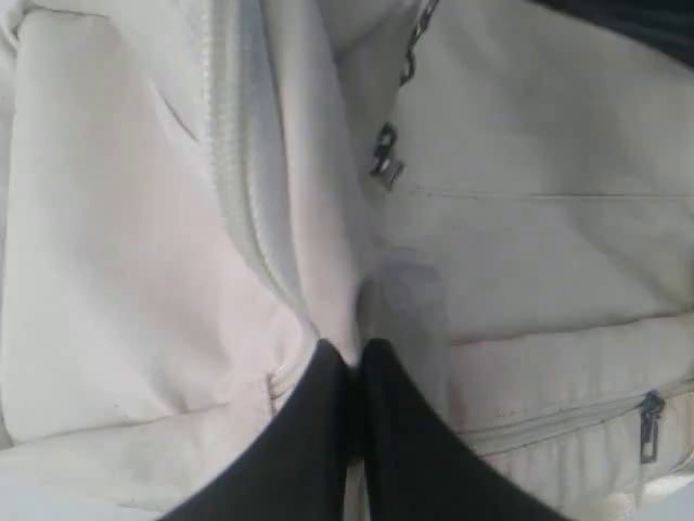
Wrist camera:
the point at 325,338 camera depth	0.113 metres.
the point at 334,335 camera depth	0.111 metres.
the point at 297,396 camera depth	0.090 metres.
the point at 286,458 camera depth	0.072 metres.
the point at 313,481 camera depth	0.067 metres.
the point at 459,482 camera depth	0.067 metres.
